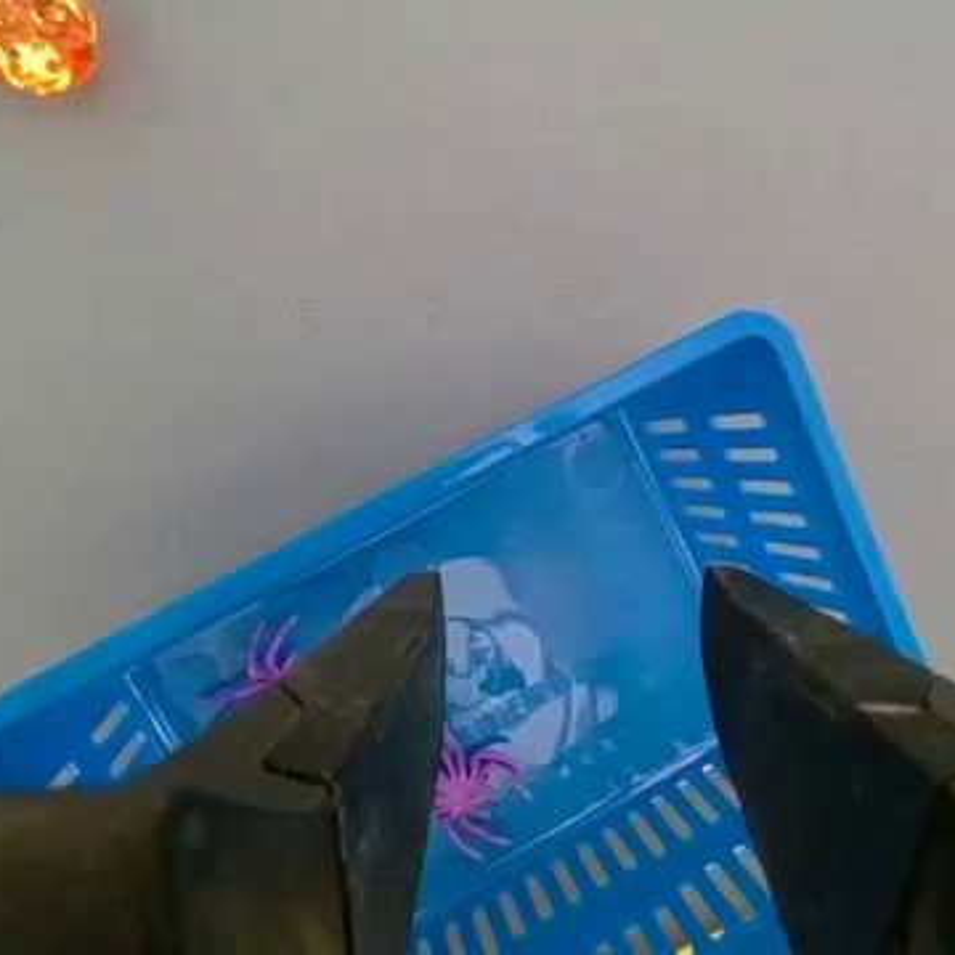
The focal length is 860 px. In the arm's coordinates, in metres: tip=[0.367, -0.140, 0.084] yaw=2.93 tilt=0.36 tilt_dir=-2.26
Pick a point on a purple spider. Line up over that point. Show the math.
Purple spider: at (481, 770)
Going straight down, the gripper lands at: (467, 542)
Error right in the image ≈ 0.004 m
Error up in the image ≈ -0.053 m
Image right, in the arm's axes = (cos(yaw), sin(yaw)) = (cos(2.93), sin(2.93)) = (-0.978, 0.210)
Image up, in the arm's axes = (-sin(yaw), cos(yaw)) = (-0.210, -0.978)
Move = error right * image right + error up * image up = 0.004 * (-0.978, 0.210) + (-0.053) * (-0.210, -0.978) = (0.007, 0.053) m
Goal = tip + move = (0.367, -0.140) + (0.007, 0.053) = (0.374, -0.087) m
Distance to move = sqrt(0.007^2 + 0.053^2) = 0.053 m
Lined up before moving (within 0.02 m)? 0.053 >= 0.02, so no
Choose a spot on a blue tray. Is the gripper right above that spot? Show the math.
Blue tray: at (669, 476)
Going straight down, the gripper lands at: (467, 542)
Error right in the image ≈ 0.045 m
Error up in the image ≈ 0.015 m
Image right, in the arm's axes = (cos(yaw), sin(yaw)) = (cos(2.93), sin(2.93)) = (-0.978, 0.210)
Image up, in the arm's axes = (-sin(yaw), cos(yaw)) = (-0.210, -0.978)
Move = error right * image right + error up * image up = 0.045 * (-0.978, 0.210) + 0.015 * (-0.210, -0.978) = (-0.047, -0.005) m
Goal = tip + move = (0.367, -0.140) + (-0.047, -0.005) = (0.320, -0.145) m
Distance to move = sqrt((-0.047)^2 + (-0.005)^2) = 0.047 m
Lined up (within 0.02 m)? 0.047 >= 0.02, so no
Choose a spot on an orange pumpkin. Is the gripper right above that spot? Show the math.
Orange pumpkin: at (17, 51)
Going straight down, the gripper lands at: (467, 542)
Error right in the image ≈ -0.087 m
Error up in the image ≈ 0.094 m
Image right, in the arm's axes = (cos(yaw), sin(yaw)) = (cos(2.93), sin(2.93)) = (-0.978, 0.210)
Image up, in the arm's axes = (-sin(yaw), cos(yaw)) = (-0.210, -0.978)
Move = error right * image right + error up * image up = -0.087 * (-0.978, 0.210) + 0.094 * (-0.210, -0.978) = (0.065, -0.110) m
Goal = tip + move = (0.367, -0.140) + (0.065, -0.110) = (0.432, -0.250) m
Distance to move = sqrt(0.065^2 + (-0.110)^2) = 0.128 m
Lined up (within 0.02 m)? 0.128 >= 0.02, so no
